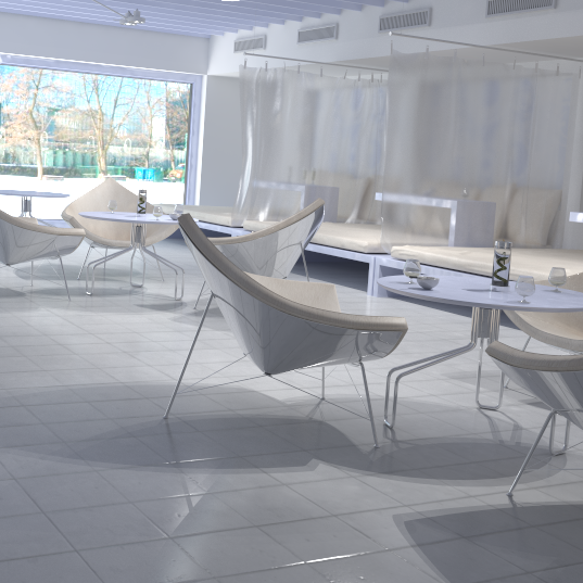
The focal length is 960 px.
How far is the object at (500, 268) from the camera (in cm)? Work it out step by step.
Opposite edges: (499, 240), (496, 290)
Actual size ~ 19.0 cm
Apparent size = sqrt((499 - 496)**2 + (290 - 240)**2) = 50 px
Distance from the camera = focal length * actual size / apparent size = 960 * 19.0 / 50 = 364.8 cm
